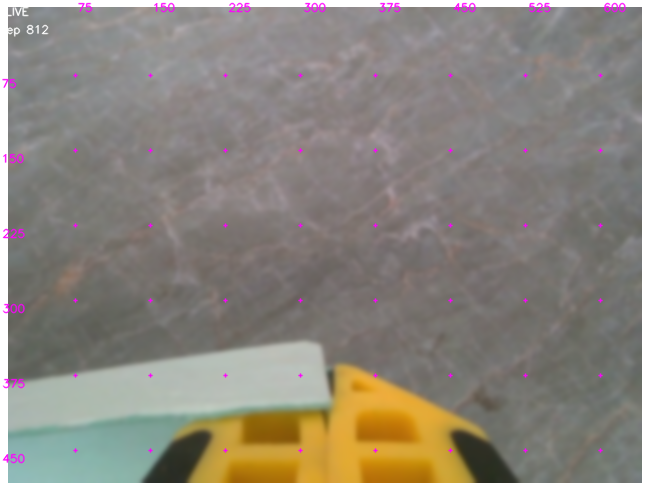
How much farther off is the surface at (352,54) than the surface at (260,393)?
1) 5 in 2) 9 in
2)
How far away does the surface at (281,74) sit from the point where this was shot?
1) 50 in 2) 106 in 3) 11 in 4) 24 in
3)
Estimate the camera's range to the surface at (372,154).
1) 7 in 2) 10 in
2)
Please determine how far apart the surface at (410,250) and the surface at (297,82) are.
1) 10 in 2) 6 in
2)
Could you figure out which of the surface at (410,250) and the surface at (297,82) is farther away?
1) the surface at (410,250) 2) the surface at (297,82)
2)
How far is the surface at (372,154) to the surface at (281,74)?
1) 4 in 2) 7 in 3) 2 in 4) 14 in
1)
